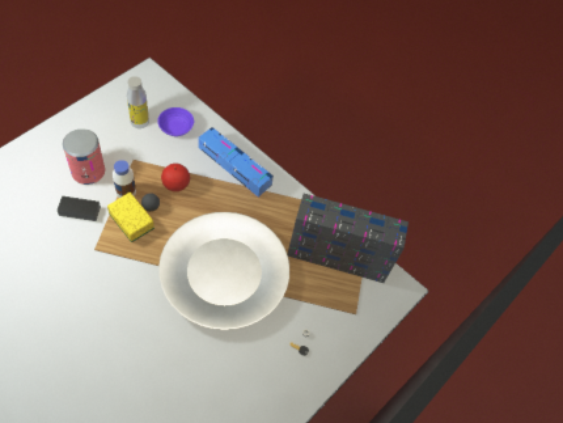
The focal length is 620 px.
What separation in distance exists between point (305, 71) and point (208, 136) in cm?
133.4

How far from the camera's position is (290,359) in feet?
3.930

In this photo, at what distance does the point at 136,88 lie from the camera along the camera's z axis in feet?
4.425

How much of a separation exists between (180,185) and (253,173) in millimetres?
163

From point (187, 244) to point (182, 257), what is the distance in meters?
0.032

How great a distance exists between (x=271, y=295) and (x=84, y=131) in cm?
52.1

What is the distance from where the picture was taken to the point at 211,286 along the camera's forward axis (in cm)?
125.3

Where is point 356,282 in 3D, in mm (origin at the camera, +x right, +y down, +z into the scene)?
(156, 147, 1299)

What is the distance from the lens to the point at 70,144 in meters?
1.274

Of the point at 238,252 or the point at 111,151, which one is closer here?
the point at 238,252

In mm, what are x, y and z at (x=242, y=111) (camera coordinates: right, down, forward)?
(-156, -399, 2488)

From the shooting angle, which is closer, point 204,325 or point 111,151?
point 204,325

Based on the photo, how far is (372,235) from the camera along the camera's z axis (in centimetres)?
118.1

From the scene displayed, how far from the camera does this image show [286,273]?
4.170 ft

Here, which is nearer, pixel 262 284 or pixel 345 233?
pixel 345 233

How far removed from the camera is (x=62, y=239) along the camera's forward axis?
1280 millimetres

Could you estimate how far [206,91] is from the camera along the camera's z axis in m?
2.527
